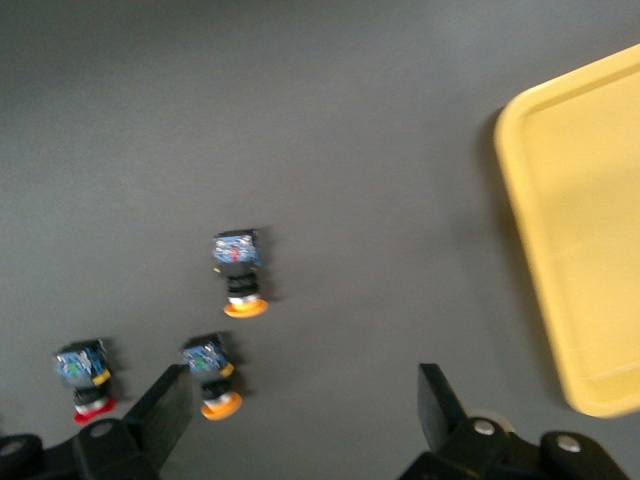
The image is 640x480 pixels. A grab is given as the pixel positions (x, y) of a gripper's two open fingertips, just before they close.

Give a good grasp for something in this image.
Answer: [[193, 374], [243, 364]]

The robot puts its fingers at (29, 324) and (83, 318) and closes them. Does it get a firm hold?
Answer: No

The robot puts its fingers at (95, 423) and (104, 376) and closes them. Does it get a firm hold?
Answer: No

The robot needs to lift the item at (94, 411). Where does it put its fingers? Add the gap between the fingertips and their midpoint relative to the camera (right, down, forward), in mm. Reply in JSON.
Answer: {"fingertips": [[71, 393], [127, 407]], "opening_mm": 61, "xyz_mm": [-240, 171, 413]}

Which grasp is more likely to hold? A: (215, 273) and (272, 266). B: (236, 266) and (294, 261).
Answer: A

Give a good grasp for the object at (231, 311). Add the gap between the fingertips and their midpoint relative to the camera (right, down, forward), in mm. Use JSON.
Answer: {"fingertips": [[214, 272], [272, 266]], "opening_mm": 57, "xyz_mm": [-76, 27, 373]}

